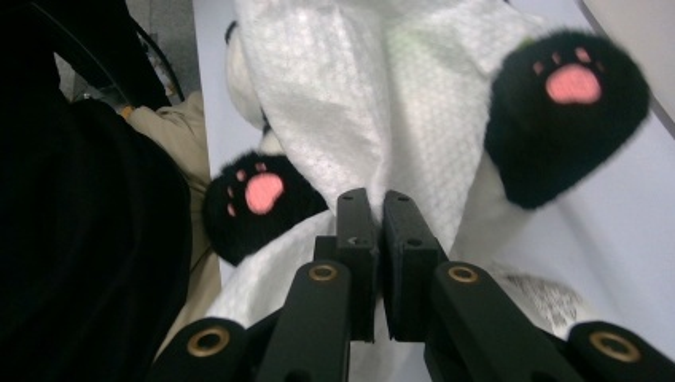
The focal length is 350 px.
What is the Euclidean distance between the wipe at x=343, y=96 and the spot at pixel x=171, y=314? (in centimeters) That's roughly 30.9 cm.
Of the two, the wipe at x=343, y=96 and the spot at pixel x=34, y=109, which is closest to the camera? Closer: the wipe at x=343, y=96
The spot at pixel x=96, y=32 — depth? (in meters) 0.463 m from the camera.
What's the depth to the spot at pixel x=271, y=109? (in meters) Approximately 0.128 m.
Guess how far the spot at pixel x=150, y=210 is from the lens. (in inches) Its depth is about 13.1 in.
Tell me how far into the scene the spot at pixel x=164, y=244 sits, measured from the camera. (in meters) The camera is 0.332 m from the spot at pixel x=164, y=244.
